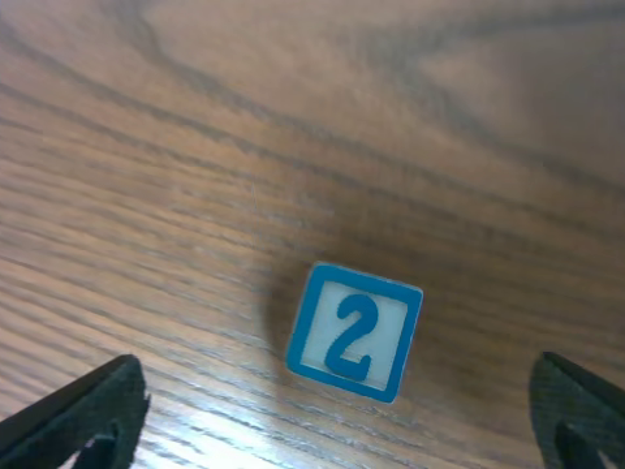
Q: What's the distance to the spot at (224, 170) from the camera position?
A: I'd estimate 156 mm.
Q: Estimate how far from the lens the spot at (432, 379) is.
A: Looks like 131 mm.
Q: What's the 3D distance the spot at (156, 78) to the spot at (90, 218)?
A: They're about 60 mm apart.
Q: If I drew a straight line from the spot at (224, 170) to the spot at (432, 379), how long would it be?
A: Looks like 102 mm.
Q: Along the viewing direction, how far away is the spot at (156, 78)?
A: About 168 mm from the camera.
Q: What's the depth to the spot at (195, 33)?
A: It's 170 mm away.
Q: What distance is the spot at (90, 218) from the camera at?
A: Close to 160 mm.
Q: i need the depth for the spot at (363, 179)
A: 148 mm from the camera.
